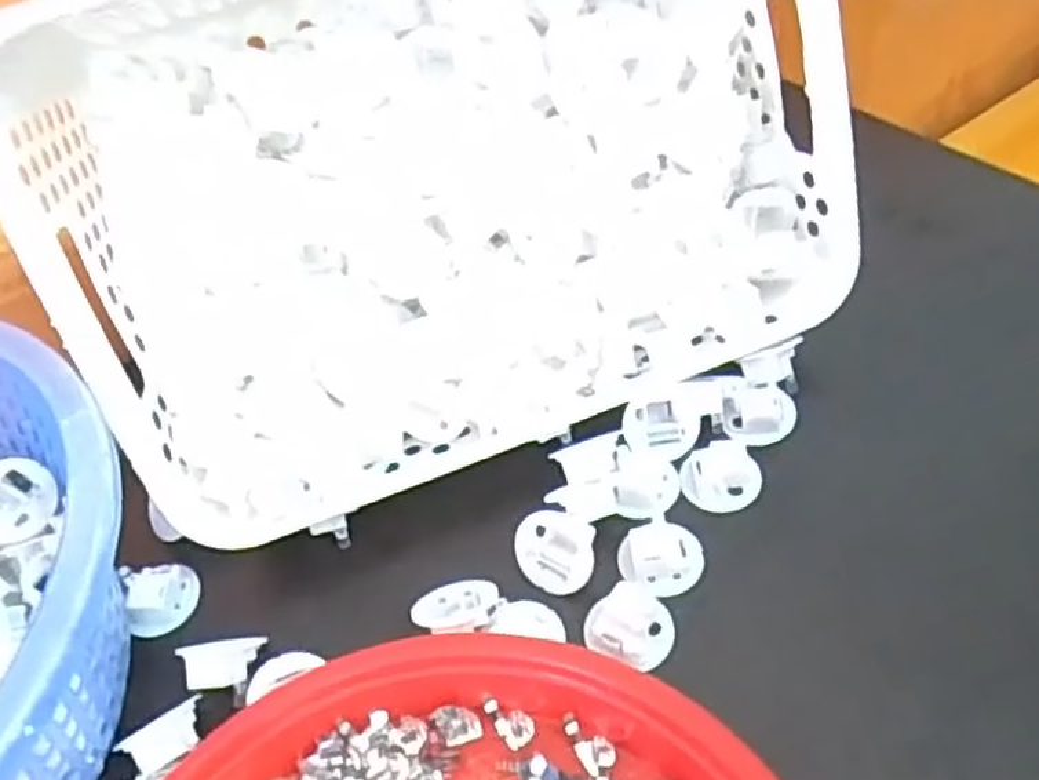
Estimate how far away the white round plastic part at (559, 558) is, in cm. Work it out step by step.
Edges: (553, 509), (553, 595)
Real size ≈ 3.4 cm
Size in the image = 595 - 509 = 86 px
Focal length ≈ 940 px
Depth = focal length × real size / size in the image = 940 × 3.4 / 86 = 37.2 cm
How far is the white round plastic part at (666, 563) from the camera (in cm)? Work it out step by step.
Edges: (617, 559), (704, 559)
Real size ≈ 3.5 cm
Size in the image = 704 - 617 = 87 px
Depth = focal length × real size / size in the image = 940 × 3.5 / 87 = 37.8 cm
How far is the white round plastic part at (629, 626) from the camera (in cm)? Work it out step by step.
Edges: (590, 609), (674, 645)
Real size ≈ 3.4 cm
Size in the image = √((674 - 590)² + (645 - 609)²) = 91 px
Depth = focal length × real size / size in the image = 940 × 3.4 / 91 = 35.1 cm
